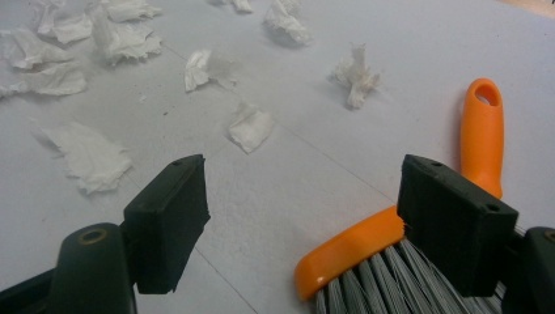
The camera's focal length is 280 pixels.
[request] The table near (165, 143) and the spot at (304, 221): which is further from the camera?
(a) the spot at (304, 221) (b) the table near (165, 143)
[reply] b
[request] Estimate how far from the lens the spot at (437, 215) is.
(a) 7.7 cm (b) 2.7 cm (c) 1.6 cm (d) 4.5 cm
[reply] a
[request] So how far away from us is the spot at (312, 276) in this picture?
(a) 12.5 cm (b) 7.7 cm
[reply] a
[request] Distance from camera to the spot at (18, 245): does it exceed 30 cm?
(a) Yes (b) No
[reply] b
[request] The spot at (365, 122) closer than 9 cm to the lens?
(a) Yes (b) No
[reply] b
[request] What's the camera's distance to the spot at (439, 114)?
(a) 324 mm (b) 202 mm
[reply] b
